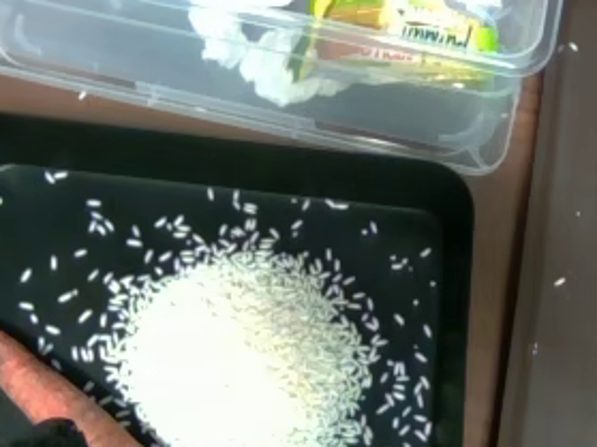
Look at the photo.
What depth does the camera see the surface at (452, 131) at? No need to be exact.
About 15 inches

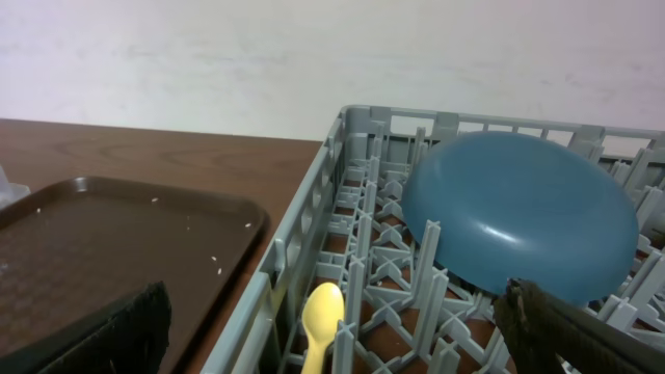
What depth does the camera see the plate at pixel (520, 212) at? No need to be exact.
About 10 inches

